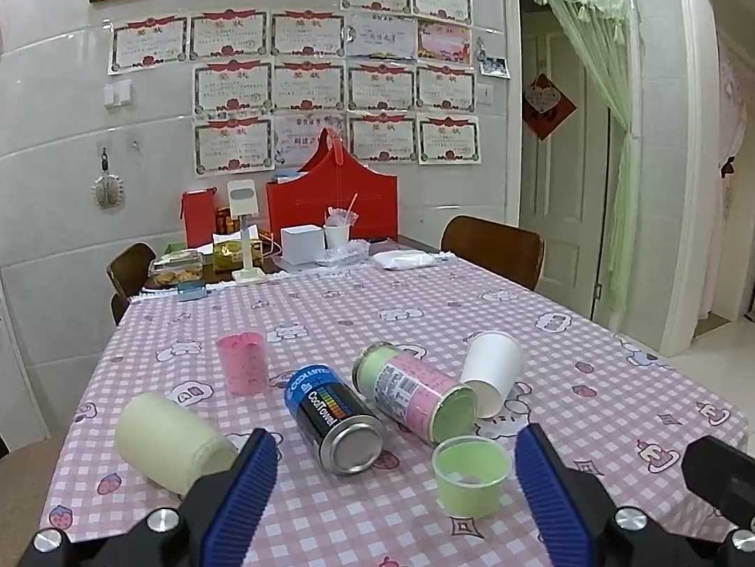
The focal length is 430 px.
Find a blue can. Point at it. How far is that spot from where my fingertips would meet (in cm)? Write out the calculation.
Where the fingertips would meet: pixel (392, 435), depth ≈ 13.1 cm
Blue can: pixel (336, 417), depth ≈ 35.7 cm
Forward = object depth − fingertip depth = 35.7 − 13.1 = 22.6 cm
Right of the fingertips ≈ -4.8 cm
Down from the fingertips ≈ 4.5 cm
Total distance = √(forward² + right² + down²) = √(22.6² + (-4.8)² + 4.5²) = 23.5 cm
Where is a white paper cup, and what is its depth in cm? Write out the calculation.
Location: (490, 370)
Opposite edges: (463, 360), (512, 387)
Size in the image = √((512 − 463)² + (387 − 360)²) = 56 px
Actual size ≈ 6.2 cm
Depth = focal length × actual size ÷ size in the image = 430 × 6.2 ÷ 56 = 47.6 cm
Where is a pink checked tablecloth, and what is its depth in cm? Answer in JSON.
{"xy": [362, 541], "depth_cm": 30.3}
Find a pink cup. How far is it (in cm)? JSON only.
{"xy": [240, 363], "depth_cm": 48.0}
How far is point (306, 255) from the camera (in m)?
1.105
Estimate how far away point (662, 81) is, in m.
1.722
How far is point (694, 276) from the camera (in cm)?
199.4
